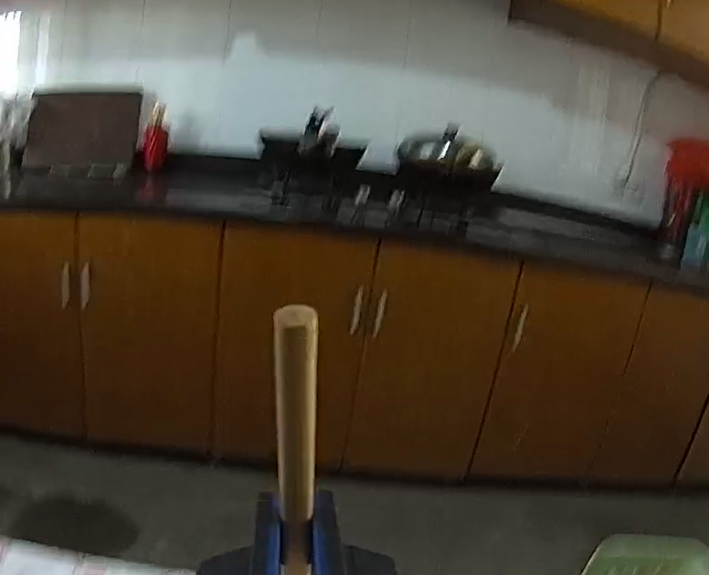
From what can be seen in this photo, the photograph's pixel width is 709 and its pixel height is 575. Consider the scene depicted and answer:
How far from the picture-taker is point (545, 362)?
4.673 feet

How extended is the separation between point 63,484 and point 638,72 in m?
2.28

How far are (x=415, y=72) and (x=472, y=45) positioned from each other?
0.732 feet

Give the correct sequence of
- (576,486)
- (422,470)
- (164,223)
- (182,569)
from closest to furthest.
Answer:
1. (182,569)
2. (164,223)
3. (422,470)
4. (576,486)

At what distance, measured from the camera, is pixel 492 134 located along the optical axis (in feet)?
5.88

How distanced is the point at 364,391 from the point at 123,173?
98.8 centimetres

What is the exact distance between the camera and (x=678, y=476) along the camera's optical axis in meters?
1.58

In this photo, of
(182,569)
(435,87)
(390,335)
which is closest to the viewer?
(182,569)

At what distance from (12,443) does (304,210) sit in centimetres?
108.4

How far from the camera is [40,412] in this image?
136.4 cm

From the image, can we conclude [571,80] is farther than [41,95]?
Yes

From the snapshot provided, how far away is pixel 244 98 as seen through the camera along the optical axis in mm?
1709

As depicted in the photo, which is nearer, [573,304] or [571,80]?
[573,304]

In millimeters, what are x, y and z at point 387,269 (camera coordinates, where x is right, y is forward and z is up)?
(79, 1325, 43)

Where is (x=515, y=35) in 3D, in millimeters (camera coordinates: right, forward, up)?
(552, 1710, 862)

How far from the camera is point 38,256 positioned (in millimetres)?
1244

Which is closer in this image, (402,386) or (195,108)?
(402,386)

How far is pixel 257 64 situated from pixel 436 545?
4.937 feet

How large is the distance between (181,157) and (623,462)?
169.3 centimetres

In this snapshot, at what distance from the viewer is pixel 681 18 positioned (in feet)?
4.49

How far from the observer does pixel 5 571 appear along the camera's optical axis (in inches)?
12.76

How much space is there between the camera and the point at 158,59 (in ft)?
5.43

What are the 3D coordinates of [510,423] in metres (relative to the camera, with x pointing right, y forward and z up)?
(0.435, 1.475, -0.361)
